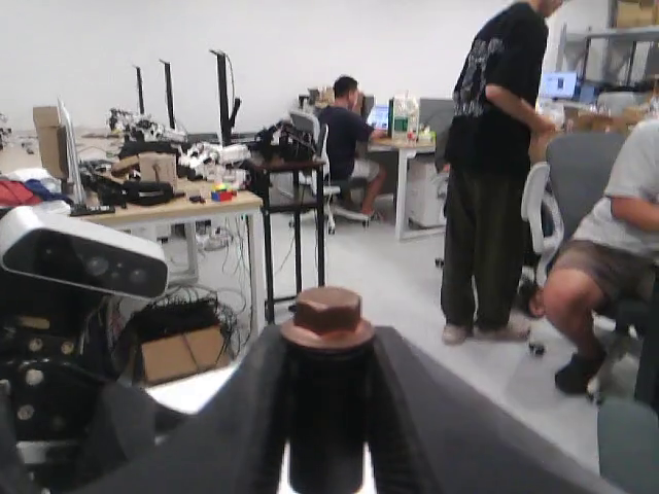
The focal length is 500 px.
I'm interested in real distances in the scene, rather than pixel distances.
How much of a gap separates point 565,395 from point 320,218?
1.177 meters

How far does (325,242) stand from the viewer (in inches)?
143.37

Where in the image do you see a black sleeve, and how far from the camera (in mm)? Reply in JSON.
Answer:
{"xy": [324, 413], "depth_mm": 107}

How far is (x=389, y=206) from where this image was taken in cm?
437.1

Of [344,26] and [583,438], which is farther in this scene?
[344,26]

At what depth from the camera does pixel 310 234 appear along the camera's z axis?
3.517 metres

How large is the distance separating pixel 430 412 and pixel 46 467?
186mm

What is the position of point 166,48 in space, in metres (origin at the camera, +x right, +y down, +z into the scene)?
(-1.248, -1.340, 3.867)

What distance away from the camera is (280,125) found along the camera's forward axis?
213.4 centimetres

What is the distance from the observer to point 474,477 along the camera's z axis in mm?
64

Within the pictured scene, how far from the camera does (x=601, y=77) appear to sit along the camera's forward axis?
4.326 meters

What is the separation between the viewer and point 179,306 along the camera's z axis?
212.7cm

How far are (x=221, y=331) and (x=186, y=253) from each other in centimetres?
134.6

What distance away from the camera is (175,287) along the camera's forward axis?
8.894ft

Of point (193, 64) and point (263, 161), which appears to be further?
point (193, 64)

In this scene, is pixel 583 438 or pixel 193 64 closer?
pixel 583 438

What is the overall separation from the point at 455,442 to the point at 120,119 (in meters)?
4.059

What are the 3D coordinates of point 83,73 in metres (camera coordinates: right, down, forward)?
(-1.791, -1.100, 3.699)
